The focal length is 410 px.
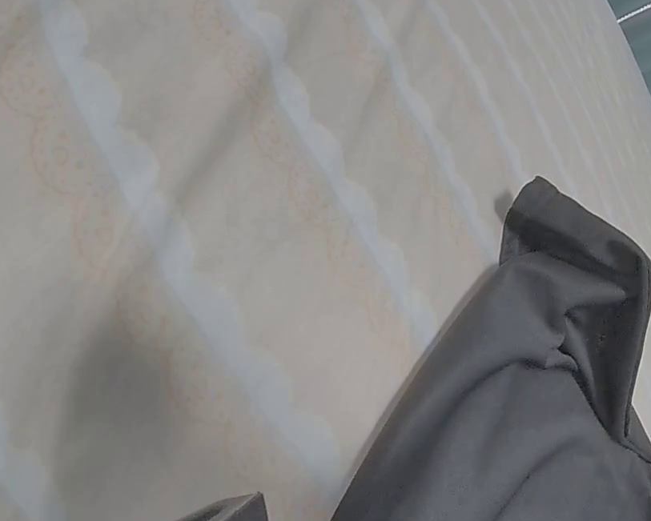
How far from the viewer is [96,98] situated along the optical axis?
0.130 m

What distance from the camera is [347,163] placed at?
181 mm

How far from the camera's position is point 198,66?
0.502 feet

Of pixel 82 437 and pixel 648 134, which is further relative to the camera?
pixel 648 134

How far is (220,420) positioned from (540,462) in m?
0.179

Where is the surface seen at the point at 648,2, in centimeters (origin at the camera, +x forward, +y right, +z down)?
(92.7, 94.2, -86.2)

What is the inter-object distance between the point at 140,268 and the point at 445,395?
0.122 m

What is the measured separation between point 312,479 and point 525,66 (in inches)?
14.26

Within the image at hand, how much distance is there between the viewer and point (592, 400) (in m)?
0.239

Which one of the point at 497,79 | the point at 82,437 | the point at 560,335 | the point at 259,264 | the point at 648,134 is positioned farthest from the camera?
the point at 648,134

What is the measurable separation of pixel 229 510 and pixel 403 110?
0.193 metres

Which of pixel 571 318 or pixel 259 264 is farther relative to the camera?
pixel 571 318

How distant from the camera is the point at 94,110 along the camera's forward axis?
12.9 centimetres

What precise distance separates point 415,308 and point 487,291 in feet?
0.138

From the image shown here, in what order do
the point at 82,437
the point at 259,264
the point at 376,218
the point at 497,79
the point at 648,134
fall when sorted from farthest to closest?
the point at 648,134, the point at 497,79, the point at 376,218, the point at 259,264, the point at 82,437

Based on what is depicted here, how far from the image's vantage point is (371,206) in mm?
182

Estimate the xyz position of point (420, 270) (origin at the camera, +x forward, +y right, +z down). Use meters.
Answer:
(0.189, 0.043, 0.005)

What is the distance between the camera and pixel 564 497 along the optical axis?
201 millimetres

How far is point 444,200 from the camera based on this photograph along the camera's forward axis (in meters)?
0.211

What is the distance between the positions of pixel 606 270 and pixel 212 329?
207 millimetres

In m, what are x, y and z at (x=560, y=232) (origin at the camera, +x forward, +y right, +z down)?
(0.210, 0.132, -0.018)

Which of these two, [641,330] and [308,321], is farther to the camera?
[641,330]

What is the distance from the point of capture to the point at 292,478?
5.18 inches
